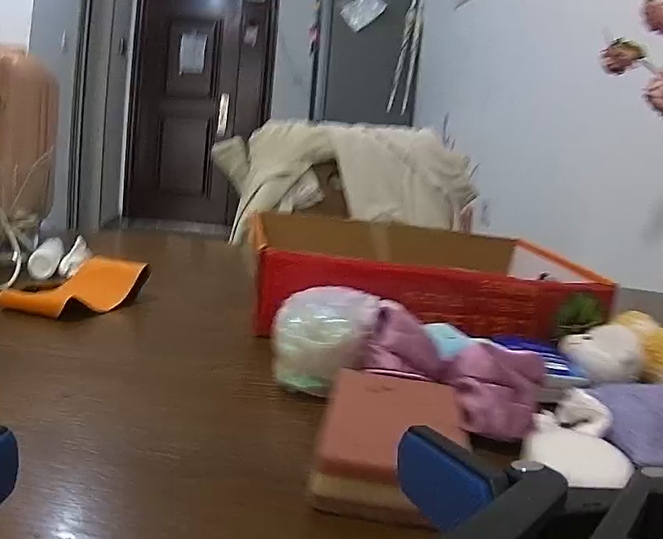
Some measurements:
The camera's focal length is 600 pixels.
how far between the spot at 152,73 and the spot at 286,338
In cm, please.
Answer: Around 477 centimetres
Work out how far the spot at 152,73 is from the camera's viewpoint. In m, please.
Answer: Around 4.61 metres
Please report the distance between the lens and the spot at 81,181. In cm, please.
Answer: Around 386 centimetres
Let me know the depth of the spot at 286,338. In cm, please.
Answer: Around 37 centimetres
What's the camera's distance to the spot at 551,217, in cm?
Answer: Around 163 centimetres
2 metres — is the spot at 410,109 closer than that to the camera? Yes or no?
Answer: No
